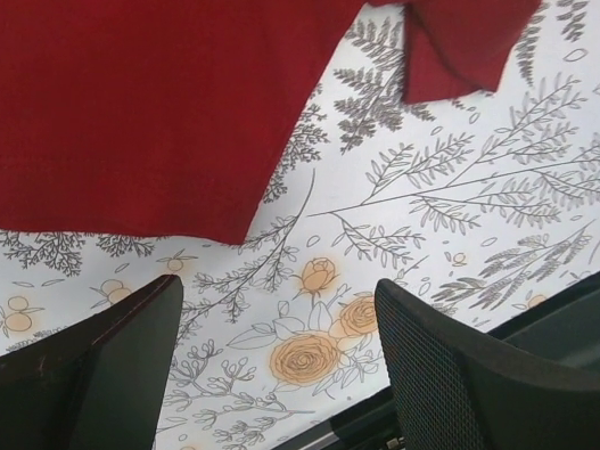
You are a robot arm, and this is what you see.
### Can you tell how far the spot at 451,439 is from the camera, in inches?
3.3 in

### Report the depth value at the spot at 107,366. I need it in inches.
3.4 in

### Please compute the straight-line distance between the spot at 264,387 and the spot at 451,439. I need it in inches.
7.1 in

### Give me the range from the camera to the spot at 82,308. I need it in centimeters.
19.9 cm

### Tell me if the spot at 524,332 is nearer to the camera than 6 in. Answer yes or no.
No

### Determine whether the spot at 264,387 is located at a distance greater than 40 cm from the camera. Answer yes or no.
No

